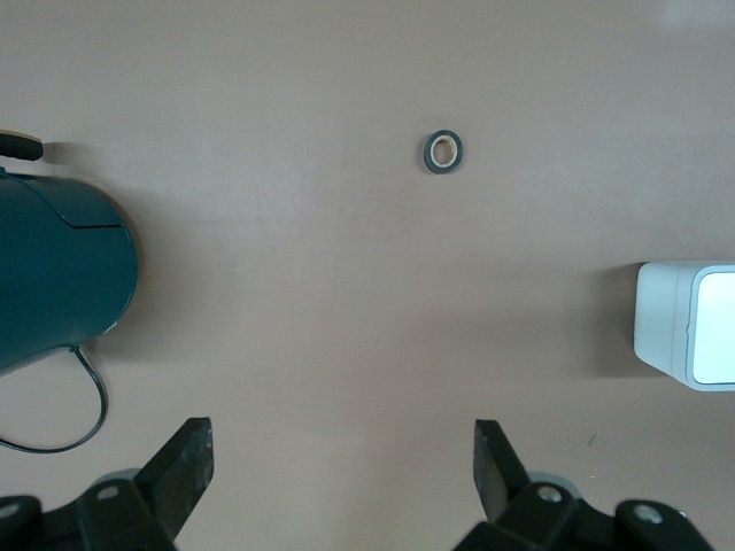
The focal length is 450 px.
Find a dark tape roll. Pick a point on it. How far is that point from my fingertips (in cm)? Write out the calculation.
Where the fingertips would meet: pixel (343, 448), depth ≈ 16.4 cm
Dark tape roll: pixel (448, 137), depth ≈ 59.3 cm
Ahead = object depth - fingertip depth = 59.3 - 16.4 = 42.9 cm
Right of the fingertips ≈ 11.3 cm
Down from the fingertips ≈ -25.3 cm
Straight-line distance = √(ahead² + right² + down²) = √(42.9² + 11.3² + (-25.3)²) = 51.1 cm
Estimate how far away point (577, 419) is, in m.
0.649
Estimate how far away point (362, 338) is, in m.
0.633
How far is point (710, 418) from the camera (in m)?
0.651
